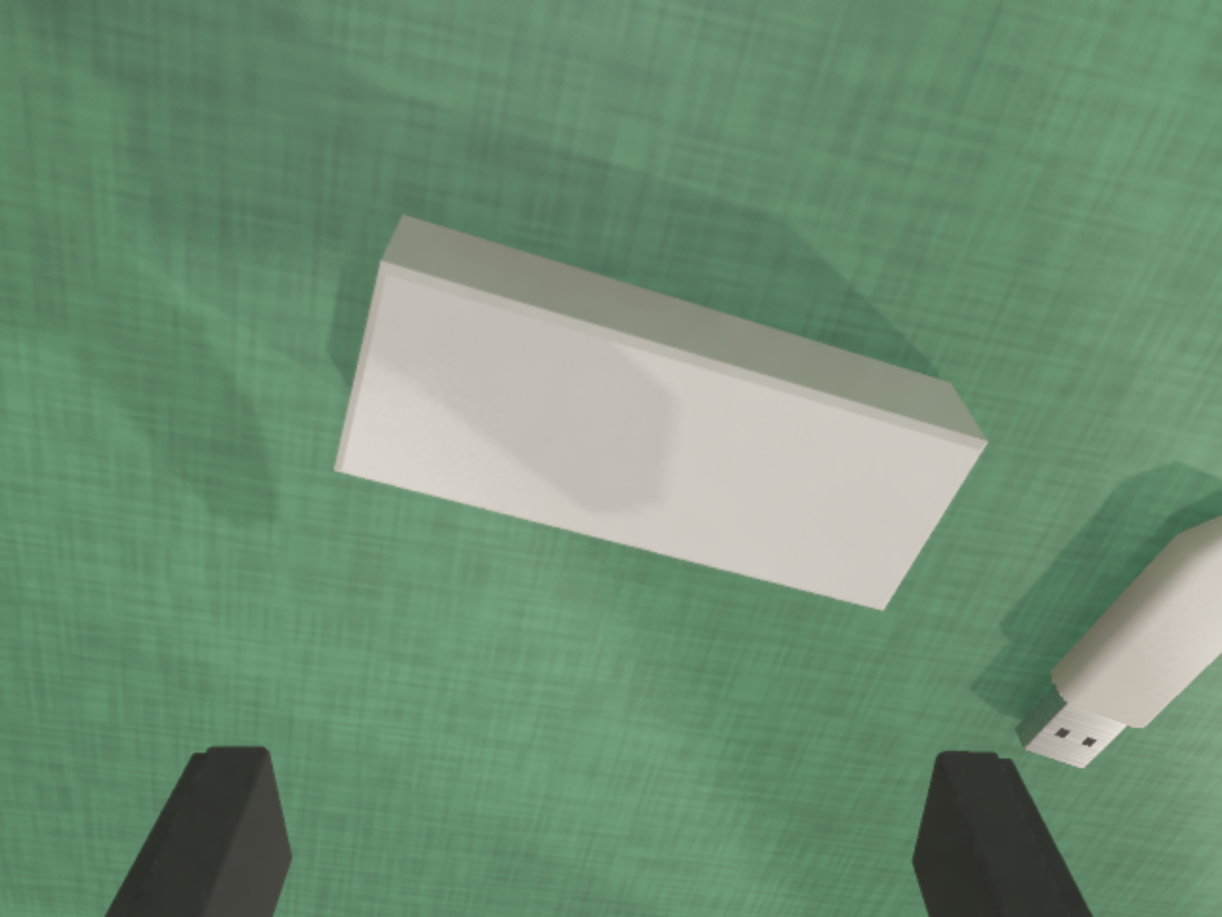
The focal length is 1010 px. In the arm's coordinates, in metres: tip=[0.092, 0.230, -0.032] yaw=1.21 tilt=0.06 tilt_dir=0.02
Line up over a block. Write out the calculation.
Block: at (648, 419)
Spot straight below the gripper: (599, 581)
Error right in the image ≈ 0.005 m
Error up in the image ≈ 0.037 m
Image right, in the arm's axes = (cos(yaw), sin(yaw)) = (cos(1.21), sin(1.21)) = (0.353, 0.936)
Image up, in the arm's axes = (-sin(yaw), cos(yaw)) = (-0.936, 0.353)
Move = error right · image right + error up · image up = 0.005 · (0.353, 0.936) + 0.037 · (-0.936, 0.353) = (-0.033, 0.018) m
New position = tip + move = (0.092, 0.230) + (-0.033, 0.018) = (0.059, 0.248) m
Length of the move = √((-0.033)² + 0.018²) = 0.038 m
Lined up before the move (within 0.02 m)? 0.038 ≥ 0.02, so no
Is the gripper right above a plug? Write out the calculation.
Plug: at (1158, 637)
Spot straight below the gripper: (599, 581)
Error right in the image ≈ 0.082 m
Error up in the image ≈ -0.004 m
Image right, in the arm's axes = (cos(yaw), sin(yaw)) = (cos(1.21), sin(1.21)) = (0.353, 0.936)
Image up, in the arm's axes = (-sin(yaw), cos(yaw)) = (-0.936, 0.353)
Move = error right · image right + error up · image up = 0.082 · (0.353, 0.936) + (-0.004) · (-0.936, 0.353) = (0.033, 0.075) m
New position = tip + move = (0.092, 0.230) + (0.033, 0.075) = (0.125, 0.305) m
Length of the move = √(0.033² + 0.075²) = 0.082 m
Lined up (within 0.02 m)? 0.082 ≥ 0.02, so no
